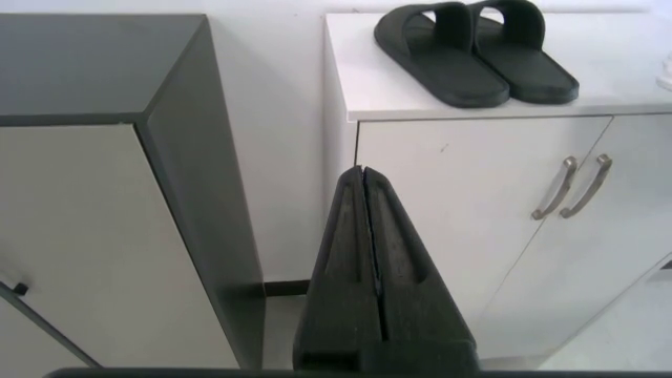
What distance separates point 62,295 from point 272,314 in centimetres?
46.9

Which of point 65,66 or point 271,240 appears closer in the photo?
point 65,66

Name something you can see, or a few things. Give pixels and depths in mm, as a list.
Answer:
- black baseboard (281, 286): 928 mm
- light floor (281, 320): 853 mm

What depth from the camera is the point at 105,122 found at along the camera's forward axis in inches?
13.14

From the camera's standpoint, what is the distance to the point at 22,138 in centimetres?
34.0

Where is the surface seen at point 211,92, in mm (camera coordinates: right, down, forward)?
(-194, -159, 540)

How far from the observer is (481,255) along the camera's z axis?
49.9 centimetres

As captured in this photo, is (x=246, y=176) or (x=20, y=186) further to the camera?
(x=246, y=176)

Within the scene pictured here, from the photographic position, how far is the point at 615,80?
39.5 centimetres

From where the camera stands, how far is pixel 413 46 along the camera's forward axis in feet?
1.35

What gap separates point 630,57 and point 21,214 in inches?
30.51

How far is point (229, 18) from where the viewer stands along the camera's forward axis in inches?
20.66

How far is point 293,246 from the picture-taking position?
0.86 meters

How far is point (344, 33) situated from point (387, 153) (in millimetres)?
200

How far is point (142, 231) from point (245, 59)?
0.32 meters

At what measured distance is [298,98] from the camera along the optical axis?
2.020ft

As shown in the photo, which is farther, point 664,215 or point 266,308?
point 266,308

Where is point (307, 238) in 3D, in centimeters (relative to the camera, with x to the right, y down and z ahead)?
(-6.8, 11.2, 84.9)
